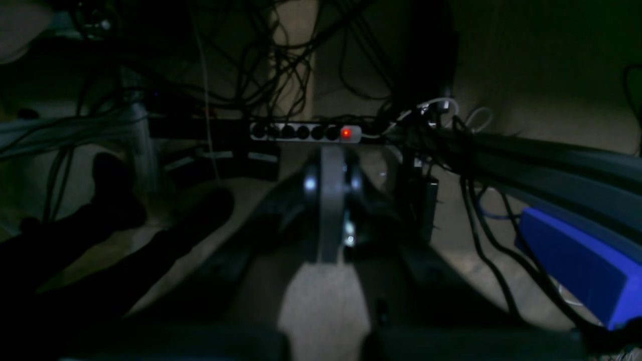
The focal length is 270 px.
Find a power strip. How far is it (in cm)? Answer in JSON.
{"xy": [306, 132], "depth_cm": 76.2}
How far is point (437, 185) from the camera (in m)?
0.796
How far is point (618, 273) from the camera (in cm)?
16.7
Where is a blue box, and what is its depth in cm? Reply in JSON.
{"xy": [577, 266], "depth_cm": 19.5}
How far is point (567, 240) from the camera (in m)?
0.204
